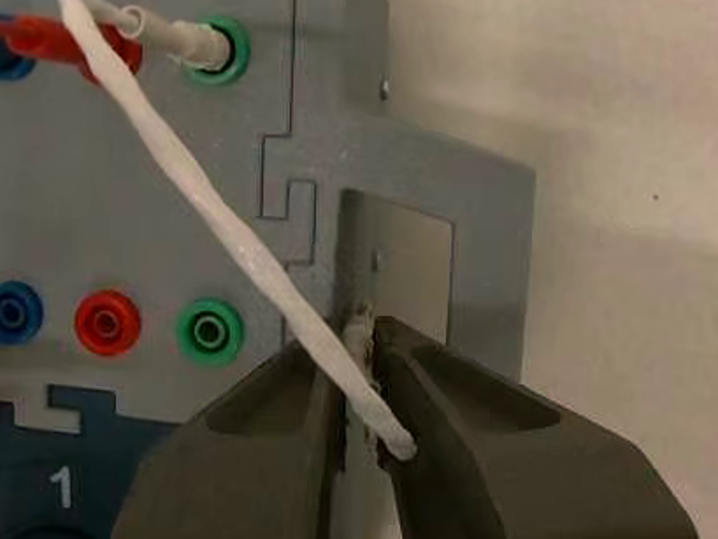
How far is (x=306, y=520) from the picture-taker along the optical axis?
0.238 feet

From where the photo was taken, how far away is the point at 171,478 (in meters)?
0.077

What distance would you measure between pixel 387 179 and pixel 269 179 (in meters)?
0.023

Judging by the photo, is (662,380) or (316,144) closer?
(316,144)

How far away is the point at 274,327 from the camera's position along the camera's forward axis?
0.494ft

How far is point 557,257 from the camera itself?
22.5 centimetres

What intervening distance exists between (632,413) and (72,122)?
0.584 feet

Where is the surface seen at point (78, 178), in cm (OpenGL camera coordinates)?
(-5.8, 1.9, -15.1)

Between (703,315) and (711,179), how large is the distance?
3.9 centimetres

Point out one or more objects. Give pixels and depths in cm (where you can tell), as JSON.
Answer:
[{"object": "grey handle", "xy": [492, 216], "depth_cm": 14.1}, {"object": "red socket", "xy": [107, 325], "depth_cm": 15.6}, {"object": "white wire", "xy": [216, 216]}]

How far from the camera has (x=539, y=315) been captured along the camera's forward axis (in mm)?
229

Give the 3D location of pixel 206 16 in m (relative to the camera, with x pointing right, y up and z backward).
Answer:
(-0.030, 0.049, -0.140)

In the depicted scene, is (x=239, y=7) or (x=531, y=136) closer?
(x=239, y=7)

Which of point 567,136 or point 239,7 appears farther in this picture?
point 567,136

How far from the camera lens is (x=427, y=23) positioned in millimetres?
217

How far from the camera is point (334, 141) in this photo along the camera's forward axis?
142 mm

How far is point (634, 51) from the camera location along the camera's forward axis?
21.1cm

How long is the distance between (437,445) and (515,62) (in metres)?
0.152
